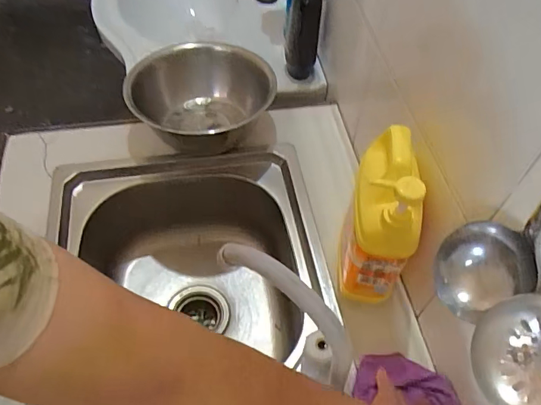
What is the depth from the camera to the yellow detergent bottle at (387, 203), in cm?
54.9
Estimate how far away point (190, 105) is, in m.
0.757
